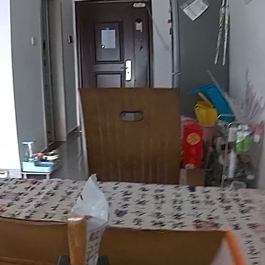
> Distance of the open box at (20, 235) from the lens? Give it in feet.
about 1.1 feet
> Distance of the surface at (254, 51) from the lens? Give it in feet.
about 7.0 feet
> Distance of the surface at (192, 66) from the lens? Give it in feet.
about 9.8 feet
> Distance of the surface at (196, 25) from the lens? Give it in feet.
about 9.5 feet
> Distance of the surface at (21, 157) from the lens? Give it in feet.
about 9.2 feet
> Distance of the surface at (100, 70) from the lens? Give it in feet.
about 15.8 feet
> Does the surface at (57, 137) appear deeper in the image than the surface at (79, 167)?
yes
